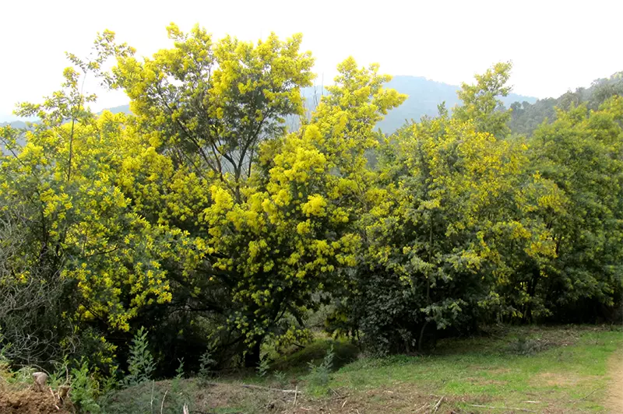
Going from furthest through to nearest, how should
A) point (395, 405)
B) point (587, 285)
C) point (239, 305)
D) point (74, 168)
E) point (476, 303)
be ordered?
point (587, 285) > point (239, 305) > point (476, 303) > point (74, 168) > point (395, 405)

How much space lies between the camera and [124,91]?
12320 mm

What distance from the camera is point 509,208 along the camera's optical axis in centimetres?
1137

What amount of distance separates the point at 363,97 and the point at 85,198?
8.26 meters

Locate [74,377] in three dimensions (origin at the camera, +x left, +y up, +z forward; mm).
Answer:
(3438, -2478, 6281)

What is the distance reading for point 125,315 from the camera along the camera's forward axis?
847 centimetres

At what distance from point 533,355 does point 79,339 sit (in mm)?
9305

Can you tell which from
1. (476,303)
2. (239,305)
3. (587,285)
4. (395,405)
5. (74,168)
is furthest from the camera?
(587,285)

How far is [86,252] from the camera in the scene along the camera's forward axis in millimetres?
7527

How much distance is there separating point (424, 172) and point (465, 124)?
2.43m

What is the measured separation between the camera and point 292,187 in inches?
417

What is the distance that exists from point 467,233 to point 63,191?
26.7ft

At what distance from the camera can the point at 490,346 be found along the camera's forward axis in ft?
36.6

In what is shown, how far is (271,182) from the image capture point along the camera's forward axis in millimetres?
11375

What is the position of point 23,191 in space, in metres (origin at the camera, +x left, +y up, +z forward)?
(4.63, 0.24, 6.96)

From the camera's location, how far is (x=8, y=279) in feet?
20.0

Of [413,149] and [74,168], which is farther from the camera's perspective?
[413,149]

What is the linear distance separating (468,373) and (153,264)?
6.35 metres

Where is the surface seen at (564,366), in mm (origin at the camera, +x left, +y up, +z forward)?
(-5074, -3188, 8672)

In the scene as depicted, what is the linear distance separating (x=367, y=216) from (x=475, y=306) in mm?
3317

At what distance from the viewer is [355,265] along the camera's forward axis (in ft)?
35.9

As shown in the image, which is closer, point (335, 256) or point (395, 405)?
point (395, 405)

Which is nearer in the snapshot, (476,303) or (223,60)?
(476,303)
